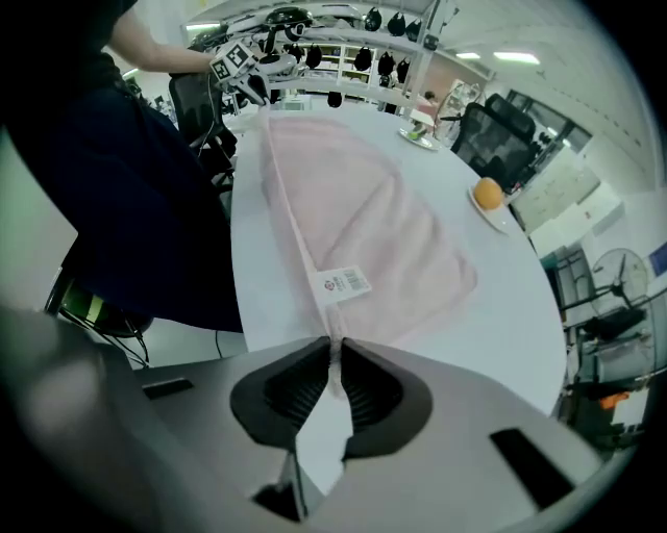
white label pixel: (342, 283)
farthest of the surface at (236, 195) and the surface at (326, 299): The surface at (236, 195)
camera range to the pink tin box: Not found
